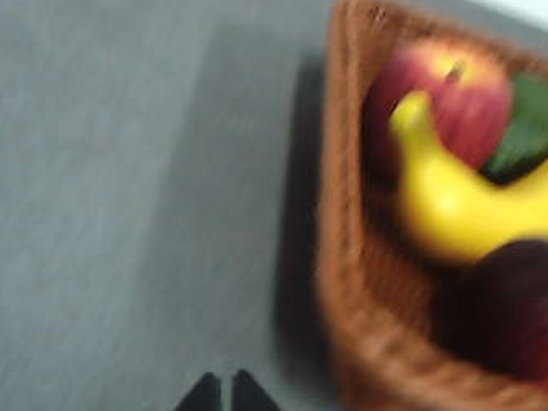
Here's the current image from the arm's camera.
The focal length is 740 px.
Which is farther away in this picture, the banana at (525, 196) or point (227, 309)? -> the banana at (525, 196)
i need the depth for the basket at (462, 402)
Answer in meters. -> The depth is 0.224 m.
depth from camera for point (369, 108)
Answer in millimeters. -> 372 mm or so.
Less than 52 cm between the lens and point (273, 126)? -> Yes
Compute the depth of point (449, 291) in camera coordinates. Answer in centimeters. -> 33.6 cm from the camera.
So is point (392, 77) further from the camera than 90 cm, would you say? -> No
